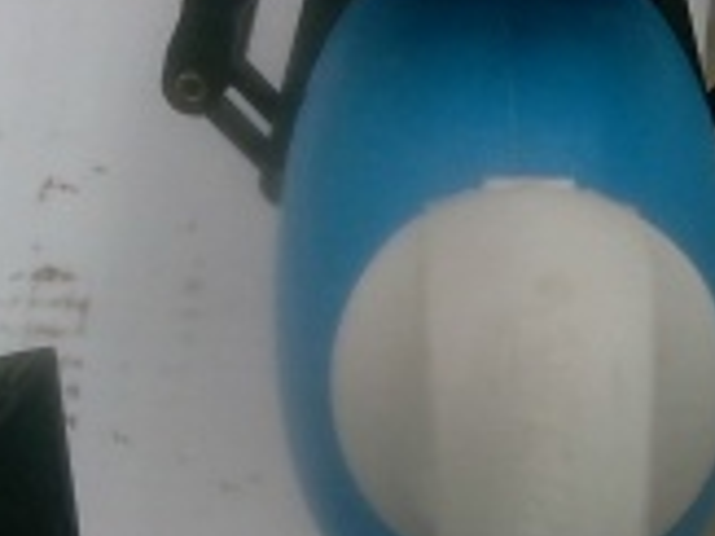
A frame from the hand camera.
1. Which sits closer to the camera, the white cap at <537, 402> or the surface at <125, 459>, in this frame?
(A) the surface at <125, 459>
(B) the white cap at <537, 402>
(B)
2. Which sits closer to the camera, the surface at <594, 63> or the surface at <94, 467>, in this frame?
(A) the surface at <94, 467>
(B) the surface at <594, 63>
(B)
3. Which sits closer to the camera, the surface at <704, 213> or the surface at <598, 450>, in this frame?
(A) the surface at <704, 213>
(B) the surface at <598, 450>
(B)
4. Which sits closer to the camera, the surface at <234, 94> or the surface at <46, 454>, in this frame?
(A) the surface at <234, 94>
(B) the surface at <46, 454>
(B)
5. what is distance between the surface at <46, 454> and the surface at <594, 63>
(A) 9 in
(B) 3 in
(C) 1 in
(D) 5 in
(B)
